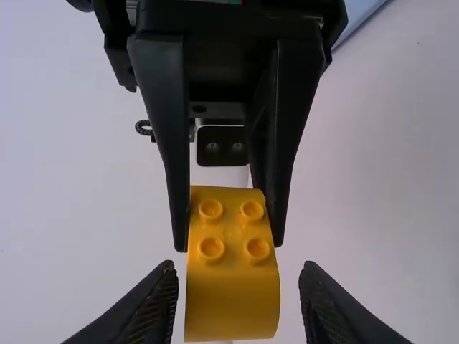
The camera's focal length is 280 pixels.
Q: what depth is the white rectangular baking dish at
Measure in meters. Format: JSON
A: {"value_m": null}
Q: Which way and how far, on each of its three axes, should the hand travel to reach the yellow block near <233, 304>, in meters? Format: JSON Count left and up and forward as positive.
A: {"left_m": 0.001, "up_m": -0.005, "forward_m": -0.007}
